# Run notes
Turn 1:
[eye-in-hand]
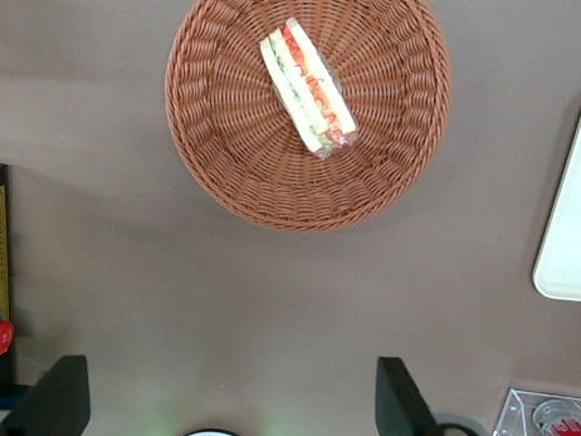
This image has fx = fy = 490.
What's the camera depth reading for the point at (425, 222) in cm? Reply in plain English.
The point at (425, 222) lies at roughly 60.7 centimeters from the camera.
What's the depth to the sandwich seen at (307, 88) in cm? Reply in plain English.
The sandwich seen at (307, 88) lies at roughly 45.8 centimeters from the camera.
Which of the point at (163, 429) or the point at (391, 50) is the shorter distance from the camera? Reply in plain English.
Between the point at (163, 429) and the point at (391, 50), the one closer to the camera is the point at (391, 50).
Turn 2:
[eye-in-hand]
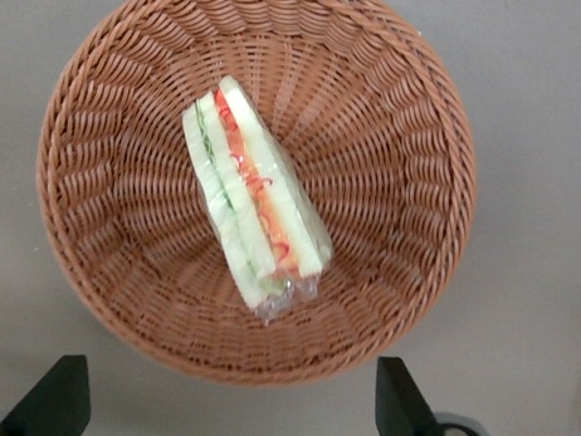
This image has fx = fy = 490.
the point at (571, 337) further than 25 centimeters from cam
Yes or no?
yes
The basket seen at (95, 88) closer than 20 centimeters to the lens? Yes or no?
no
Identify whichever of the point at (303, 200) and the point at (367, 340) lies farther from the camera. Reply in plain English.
Comparing the point at (367, 340) and the point at (303, 200), the more distant object is the point at (367, 340).
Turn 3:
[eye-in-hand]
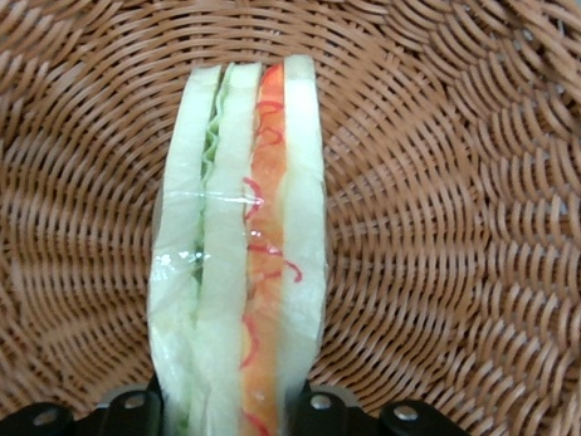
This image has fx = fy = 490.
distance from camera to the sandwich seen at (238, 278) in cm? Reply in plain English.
The distance between the lens and the sandwich seen at (238, 278) is 12.7 centimeters.
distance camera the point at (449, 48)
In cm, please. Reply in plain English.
In camera coordinates, the point at (449, 48) has a depth of 18.4 centimeters.
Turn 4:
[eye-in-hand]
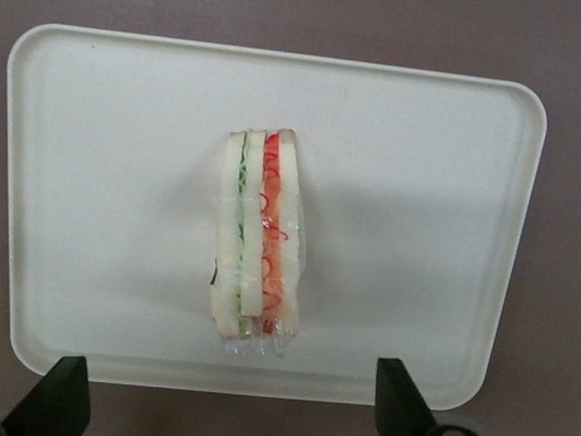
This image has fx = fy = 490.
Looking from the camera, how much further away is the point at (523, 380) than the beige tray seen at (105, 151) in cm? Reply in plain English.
From the camera, the point at (523, 380) is more distant than the beige tray seen at (105, 151) by 7.3 centimeters.
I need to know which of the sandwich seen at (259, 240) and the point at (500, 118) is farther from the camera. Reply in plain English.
Of the two, the sandwich seen at (259, 240) and the point at (500, 118), the farther is the point at (500, 118).
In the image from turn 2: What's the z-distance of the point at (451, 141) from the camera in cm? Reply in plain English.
Along the camera's viewing axis, the point at (451, 141) is 30.6 centimeters out.
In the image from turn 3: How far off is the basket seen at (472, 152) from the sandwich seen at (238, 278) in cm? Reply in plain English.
Measured in 3D, the distance from the sandwich seen at (238, 278) to the basket seen at (472, 152) is 12.8 centimeters.
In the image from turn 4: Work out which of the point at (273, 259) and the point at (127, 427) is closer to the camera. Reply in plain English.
Looking at the point at (273, 259) and the point at (127, 427), what sits nearer the lens is the point at (273, 259).
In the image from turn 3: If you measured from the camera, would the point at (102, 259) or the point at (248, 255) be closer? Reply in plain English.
Comparing how far the point at (102, 259) and the point at (248, 255) are from the camera, the nearer is the point at (248, 255).
